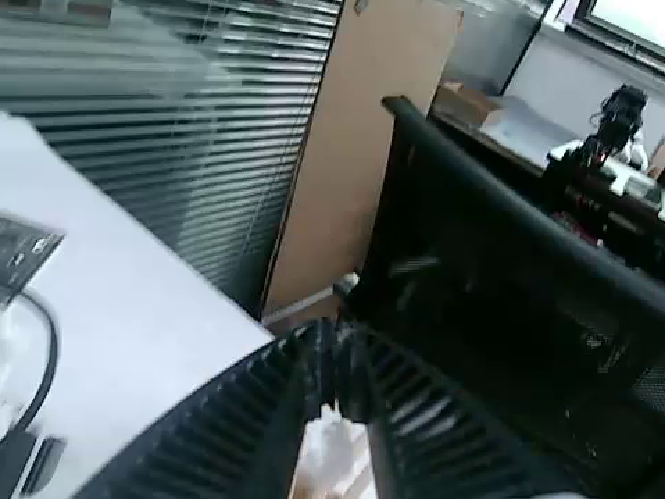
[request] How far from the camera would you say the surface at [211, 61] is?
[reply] approx. 97.8 centimeters
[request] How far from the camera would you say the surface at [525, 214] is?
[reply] approx. 53.5 centimeters
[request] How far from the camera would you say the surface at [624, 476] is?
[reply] approx. 60.1 centimeters
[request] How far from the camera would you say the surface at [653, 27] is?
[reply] approx. 196.7 centimeters
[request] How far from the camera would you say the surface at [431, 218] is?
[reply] approx. 65.6 centimeters
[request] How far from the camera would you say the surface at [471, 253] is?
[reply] approx. 62.2 centimeters
